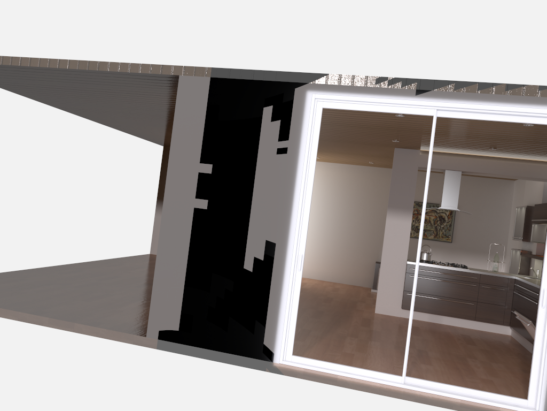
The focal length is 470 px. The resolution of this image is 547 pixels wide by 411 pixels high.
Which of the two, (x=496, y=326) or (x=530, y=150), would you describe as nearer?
(x=530, y=150)

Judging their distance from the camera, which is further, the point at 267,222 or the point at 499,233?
the point at 499,233

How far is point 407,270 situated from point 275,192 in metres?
3.79

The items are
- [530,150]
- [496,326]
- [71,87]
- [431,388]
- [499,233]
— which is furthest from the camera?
[499,233]

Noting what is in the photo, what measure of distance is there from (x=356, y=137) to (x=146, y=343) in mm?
4246

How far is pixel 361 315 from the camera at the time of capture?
24.1ft

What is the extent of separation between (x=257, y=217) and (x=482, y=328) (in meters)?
4.68

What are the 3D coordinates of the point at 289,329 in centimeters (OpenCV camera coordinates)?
(15, 119, 454)

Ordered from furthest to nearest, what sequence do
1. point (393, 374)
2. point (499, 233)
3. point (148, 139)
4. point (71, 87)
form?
point (148, 139), point (499, 233), point (71, 87), point (393, 374)

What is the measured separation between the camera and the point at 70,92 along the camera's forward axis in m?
6.46

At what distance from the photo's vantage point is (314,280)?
10741 mm

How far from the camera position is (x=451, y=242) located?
10221mm

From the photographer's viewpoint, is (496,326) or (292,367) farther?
(496,326)

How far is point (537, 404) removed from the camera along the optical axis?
403 centimetres

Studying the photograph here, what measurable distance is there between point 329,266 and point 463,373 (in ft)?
19.4

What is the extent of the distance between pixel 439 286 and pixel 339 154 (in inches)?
129

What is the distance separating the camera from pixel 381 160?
9.49m

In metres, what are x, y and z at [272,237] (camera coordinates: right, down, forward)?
(-0.01, 0.31, 4.59)

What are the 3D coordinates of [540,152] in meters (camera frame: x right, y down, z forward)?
(3.70, -0.74, 6.57)

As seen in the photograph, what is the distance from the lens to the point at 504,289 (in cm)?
717

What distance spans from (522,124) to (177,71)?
3.75 m

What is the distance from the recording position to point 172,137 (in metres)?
4.86

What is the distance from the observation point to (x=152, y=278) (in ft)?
27.3
